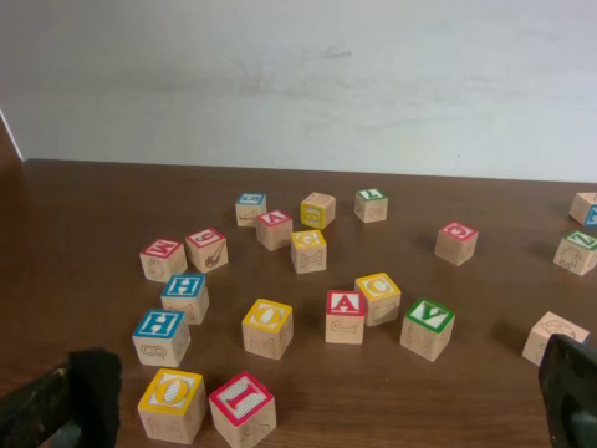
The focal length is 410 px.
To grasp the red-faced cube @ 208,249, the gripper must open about 3.6 centimeters.
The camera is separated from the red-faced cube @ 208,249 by 39.8 centimeters.
